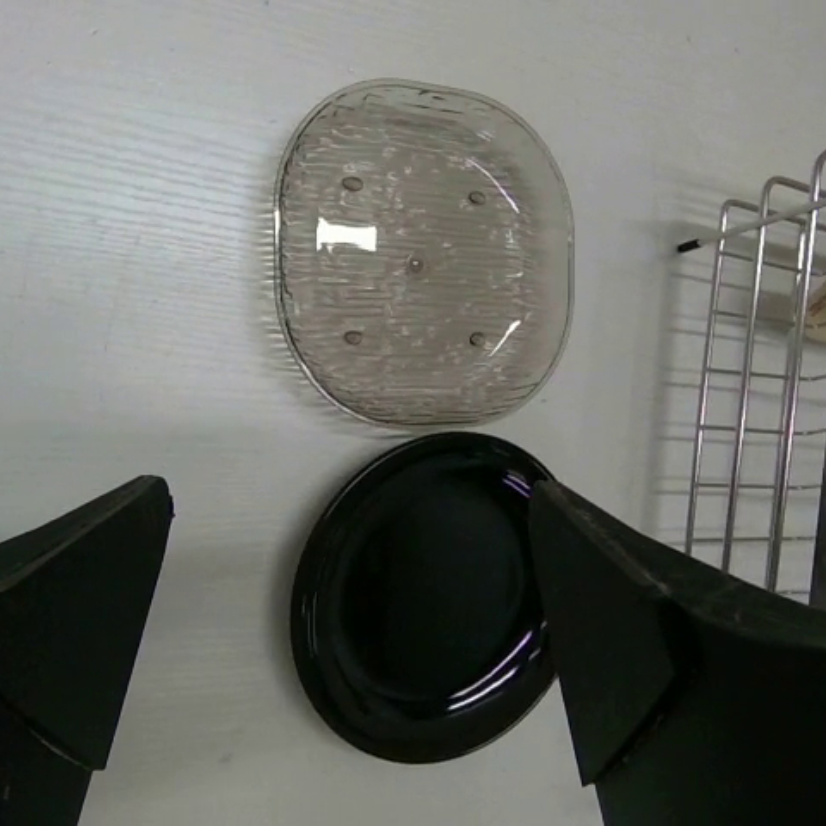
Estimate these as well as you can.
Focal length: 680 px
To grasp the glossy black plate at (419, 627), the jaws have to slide right.
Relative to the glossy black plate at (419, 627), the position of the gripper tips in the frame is higher.
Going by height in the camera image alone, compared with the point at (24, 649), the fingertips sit higher.
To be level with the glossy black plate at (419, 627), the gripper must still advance 0.039 metres.
